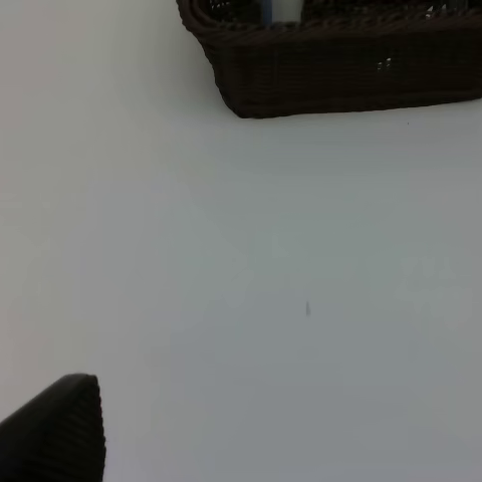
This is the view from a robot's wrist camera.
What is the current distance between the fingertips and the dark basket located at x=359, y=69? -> Approximately 41.3 cm.
